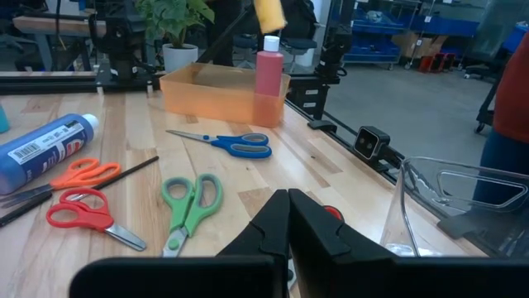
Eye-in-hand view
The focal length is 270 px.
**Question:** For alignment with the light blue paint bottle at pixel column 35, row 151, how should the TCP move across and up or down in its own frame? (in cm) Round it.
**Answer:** Left: 29 cm / down: 5 cm

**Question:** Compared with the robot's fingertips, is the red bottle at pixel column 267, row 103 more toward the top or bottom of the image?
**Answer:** Top

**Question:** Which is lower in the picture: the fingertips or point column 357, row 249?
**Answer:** Point column 357, row 249

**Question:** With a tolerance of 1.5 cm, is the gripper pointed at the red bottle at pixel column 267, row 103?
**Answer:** No

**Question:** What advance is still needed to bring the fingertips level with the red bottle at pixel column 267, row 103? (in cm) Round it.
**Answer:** 42 cm

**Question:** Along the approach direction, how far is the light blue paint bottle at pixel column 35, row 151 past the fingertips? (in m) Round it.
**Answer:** 0.20 m

